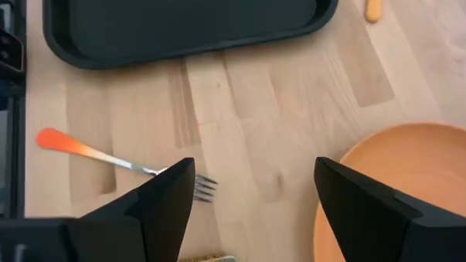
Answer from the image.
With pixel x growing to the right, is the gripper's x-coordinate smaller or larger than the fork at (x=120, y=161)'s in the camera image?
Larger
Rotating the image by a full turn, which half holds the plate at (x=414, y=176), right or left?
Right
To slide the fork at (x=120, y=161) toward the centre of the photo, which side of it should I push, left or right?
Left
